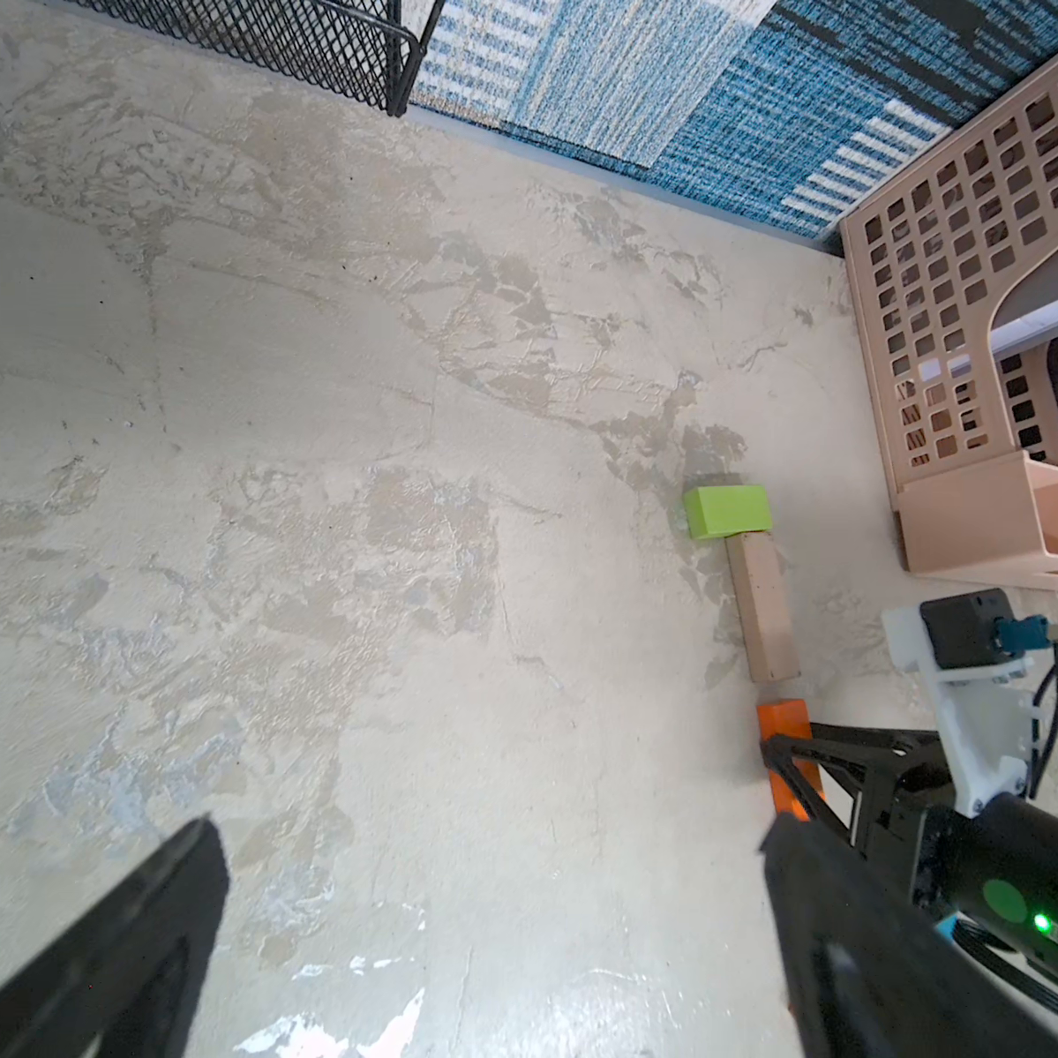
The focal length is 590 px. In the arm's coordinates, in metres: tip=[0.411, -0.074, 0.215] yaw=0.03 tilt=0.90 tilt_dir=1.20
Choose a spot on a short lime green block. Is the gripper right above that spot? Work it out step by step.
Short lime green block: at (728, 509)
Going straight down, the gripper lands at: (327, 779)
Offset right in the picture: about 0.232 m
Offset up in the picture: about 0.145 m
Picture right, in the arm's axes = (cos(yaw), sin(yaw)) = (cos(0.03), sin(0.03)) = (1.000, 0.030)
Picture up, in the arm's axes = (-sin(yaw), cos(yaw)) = (-0.030, 1.000)
Move = offset right * picture right + offset up * picture up = 0.232 * (1.000, 0.030) + 0.145 * (-0.030, 1.000) = (0.228, 0.152) m
New position = tip + move = (0.411, -0.074) + (0.228, 0.152) = (0.639, 0.078) m
Length of the move = sqrt(0.228^2 + 0.152^2) = 0.274 m
Lined up (within 0.02 m)? 0.274 >= 0.02, so no
